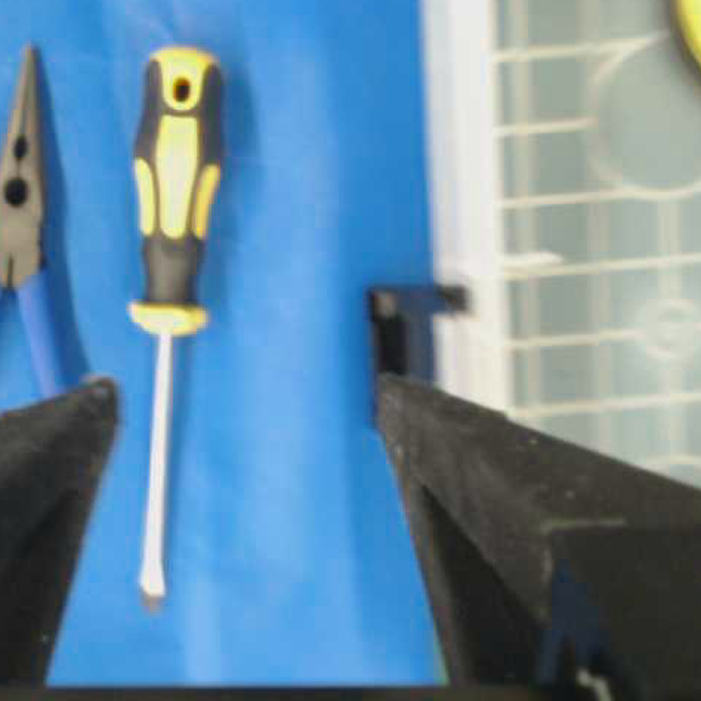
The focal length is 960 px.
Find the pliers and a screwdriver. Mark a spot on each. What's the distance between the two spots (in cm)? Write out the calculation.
Pliers: at (14, 243), depth ≈ 30.0 cm
Screwdriver: at (176, 156), depth ≈ 27.9 cm
Difference in the image plane ≈ 5.7 cm
Depth difference = 30.0 − 27.9 = 2.1 cm
Straight-line distance = √(difference in the image plane² + depth difference²) = √(5.7² + 2.1²) = 6.1 cm
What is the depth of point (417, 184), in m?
0.307
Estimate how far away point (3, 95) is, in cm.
30.3
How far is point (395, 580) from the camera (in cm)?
32.0
